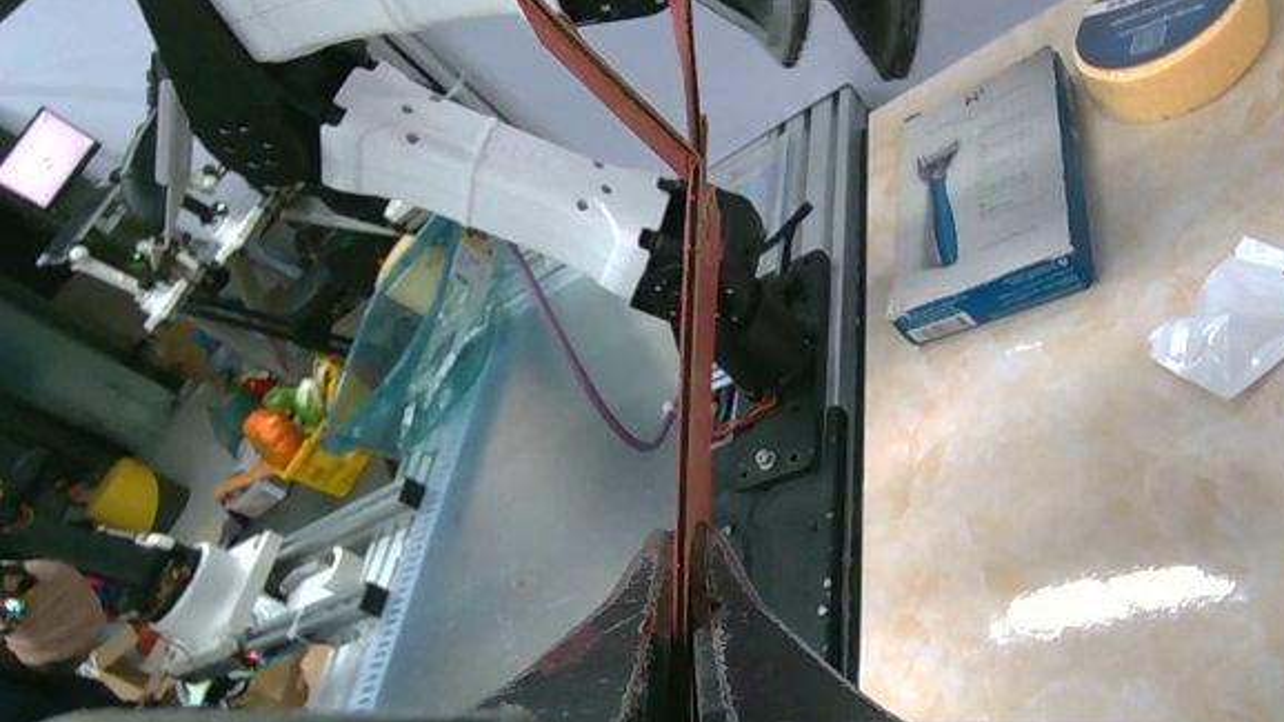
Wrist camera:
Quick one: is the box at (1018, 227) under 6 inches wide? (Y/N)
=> Y
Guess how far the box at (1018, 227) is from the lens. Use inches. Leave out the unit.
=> 19
